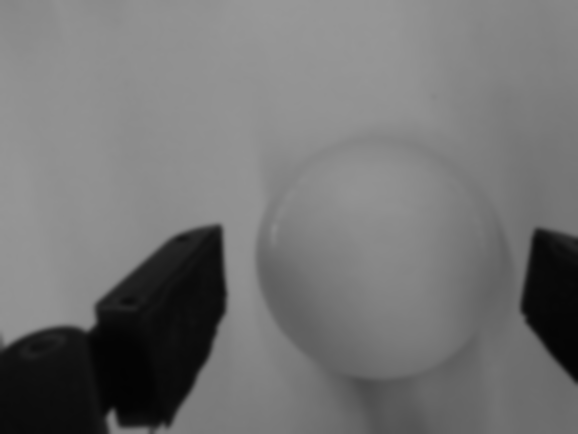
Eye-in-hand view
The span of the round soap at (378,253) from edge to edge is 6cm.
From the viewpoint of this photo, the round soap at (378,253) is 10cm away.
